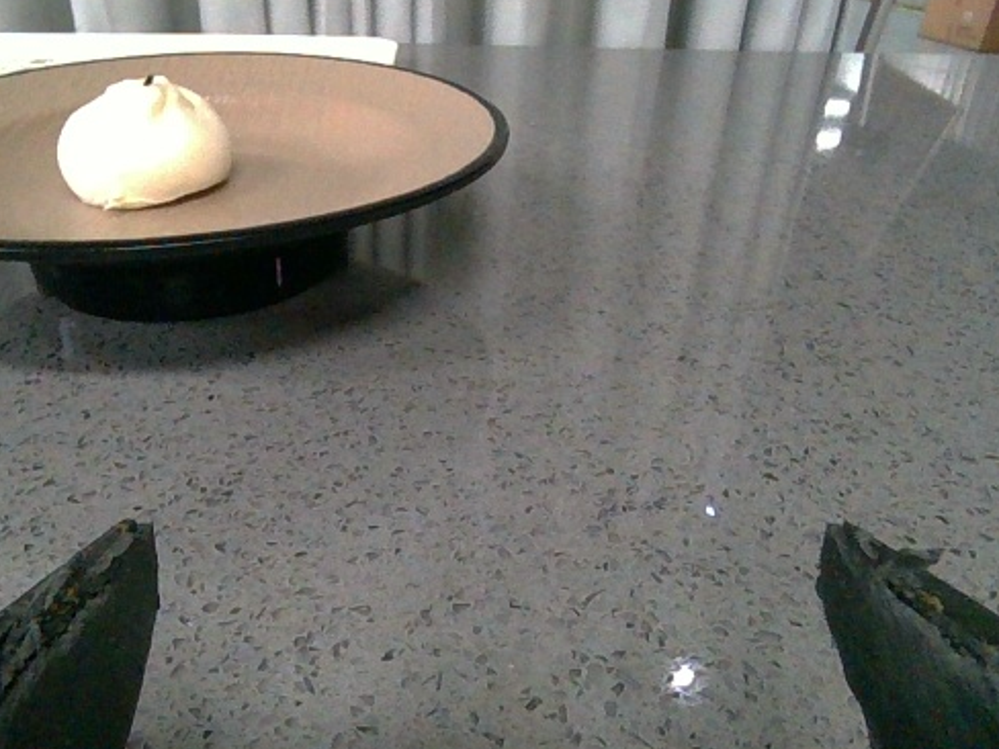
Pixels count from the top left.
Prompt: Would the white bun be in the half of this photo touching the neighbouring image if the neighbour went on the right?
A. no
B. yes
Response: A. no

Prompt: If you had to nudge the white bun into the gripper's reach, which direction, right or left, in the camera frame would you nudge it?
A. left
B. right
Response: B. right

